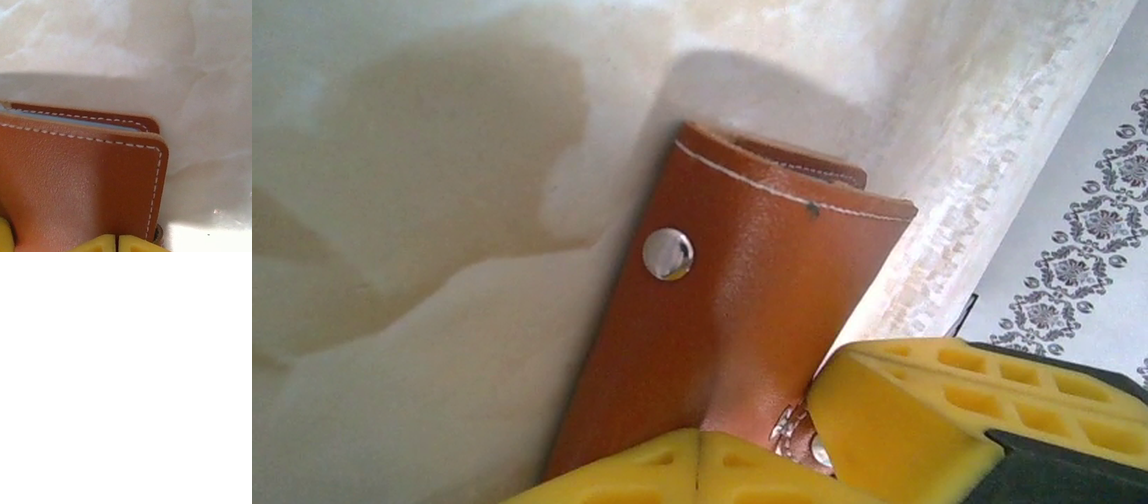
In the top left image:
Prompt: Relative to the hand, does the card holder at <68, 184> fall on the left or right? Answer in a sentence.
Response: To reach the card holder at <68, 184>, the hand has to go left.

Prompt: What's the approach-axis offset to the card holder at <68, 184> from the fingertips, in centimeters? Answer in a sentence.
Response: The remaining forward travel before the fingers are even with the card holder at <68, 184> is 0.7 cm.

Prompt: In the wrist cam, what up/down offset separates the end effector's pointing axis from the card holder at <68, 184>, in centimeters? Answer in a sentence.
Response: The TCP, moving up or down in the tool frame to center on the card holder at <68, 184>, needs to go 2.2 cm up.

